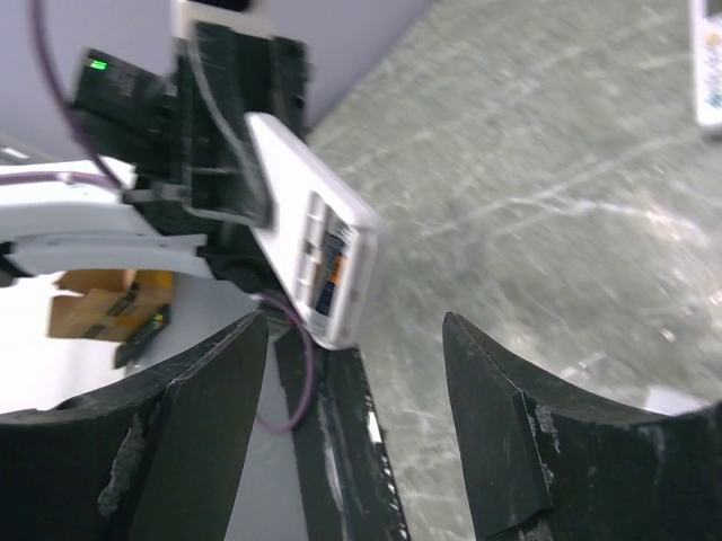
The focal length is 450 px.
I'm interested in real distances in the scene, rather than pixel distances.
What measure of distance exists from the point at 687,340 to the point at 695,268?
5.0 centimetres

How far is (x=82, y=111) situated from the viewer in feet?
0.90

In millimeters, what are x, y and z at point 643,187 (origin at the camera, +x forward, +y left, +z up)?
(338, -211, 62)

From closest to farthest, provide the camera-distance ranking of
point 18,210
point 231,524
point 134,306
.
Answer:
point 18,210, point 231,524, point 134,306

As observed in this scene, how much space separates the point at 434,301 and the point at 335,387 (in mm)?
149

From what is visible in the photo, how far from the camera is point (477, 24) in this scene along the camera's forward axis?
1.724 feet

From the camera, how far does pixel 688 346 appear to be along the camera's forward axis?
28.8 centimetres

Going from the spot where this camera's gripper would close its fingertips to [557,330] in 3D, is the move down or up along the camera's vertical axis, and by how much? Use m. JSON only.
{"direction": "down", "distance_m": 0.031}

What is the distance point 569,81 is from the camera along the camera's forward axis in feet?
1.36

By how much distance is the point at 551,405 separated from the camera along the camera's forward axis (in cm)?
7.2

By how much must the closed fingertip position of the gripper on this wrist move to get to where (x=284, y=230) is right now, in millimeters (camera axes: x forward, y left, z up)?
(34, 30, 34)

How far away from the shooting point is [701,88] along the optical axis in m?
0.32

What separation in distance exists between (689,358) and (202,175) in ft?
1.06

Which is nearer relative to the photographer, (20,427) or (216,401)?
(20,427)

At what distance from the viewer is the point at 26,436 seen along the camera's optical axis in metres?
0.05

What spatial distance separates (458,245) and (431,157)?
123 mm

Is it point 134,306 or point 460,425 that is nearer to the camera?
point 460,425

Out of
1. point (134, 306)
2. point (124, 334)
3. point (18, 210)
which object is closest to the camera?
point (18, 210)

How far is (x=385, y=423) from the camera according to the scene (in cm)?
42.9

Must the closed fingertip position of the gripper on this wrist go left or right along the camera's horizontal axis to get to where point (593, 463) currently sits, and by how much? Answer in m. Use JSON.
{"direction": "right", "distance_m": 0.031}

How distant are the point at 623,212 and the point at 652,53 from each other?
0.476 feet

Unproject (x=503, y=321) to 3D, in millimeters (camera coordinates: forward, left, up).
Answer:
(381, -116, -46)

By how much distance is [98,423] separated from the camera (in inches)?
2.35

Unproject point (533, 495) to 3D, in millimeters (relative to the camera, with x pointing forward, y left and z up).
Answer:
(66, -24, -34)

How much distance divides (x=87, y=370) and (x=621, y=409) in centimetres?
210.0

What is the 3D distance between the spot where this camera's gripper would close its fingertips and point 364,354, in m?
0.34

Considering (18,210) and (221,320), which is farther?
(221,320)
